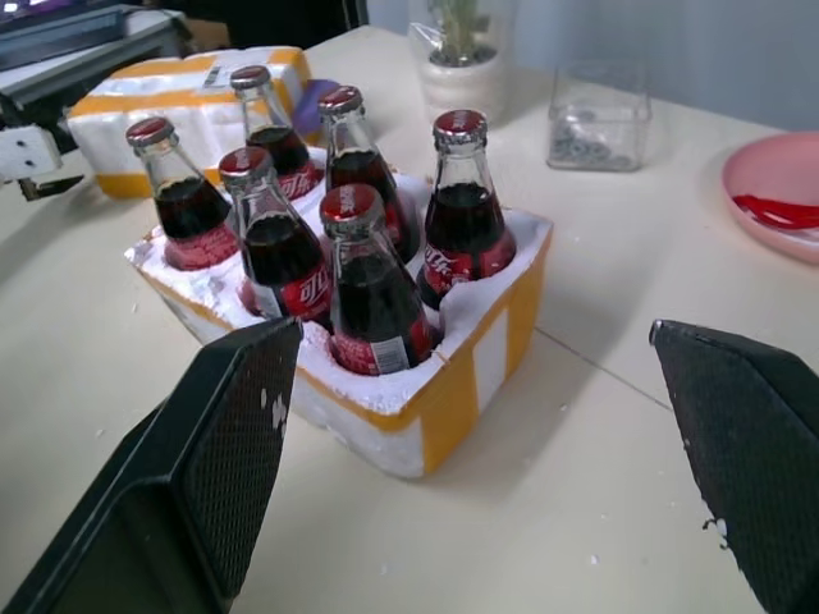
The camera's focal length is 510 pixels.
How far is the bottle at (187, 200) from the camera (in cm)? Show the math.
Physical span ≈ 9.9 cm
Edges: (161, 118), (209, 266)
Apparent span = √((209 - 161)² + (266 - 118)²) = 156 px
Depth = focal length · physical span / apparent span = 510 · 9.9 / 156 = 32.4 cm
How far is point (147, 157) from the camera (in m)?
0.32
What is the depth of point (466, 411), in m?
0.31
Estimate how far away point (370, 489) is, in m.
0.33
